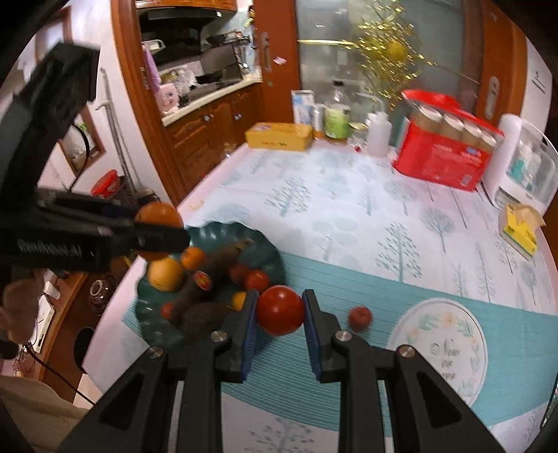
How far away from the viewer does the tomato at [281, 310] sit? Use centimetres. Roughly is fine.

10 cm

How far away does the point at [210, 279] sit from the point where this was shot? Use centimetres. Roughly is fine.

28 cm

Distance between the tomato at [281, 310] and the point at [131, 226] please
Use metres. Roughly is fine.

0.10 m

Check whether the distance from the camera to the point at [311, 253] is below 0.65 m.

yes

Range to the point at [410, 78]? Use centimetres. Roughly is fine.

41 cm

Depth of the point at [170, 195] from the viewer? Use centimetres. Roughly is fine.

122 cm

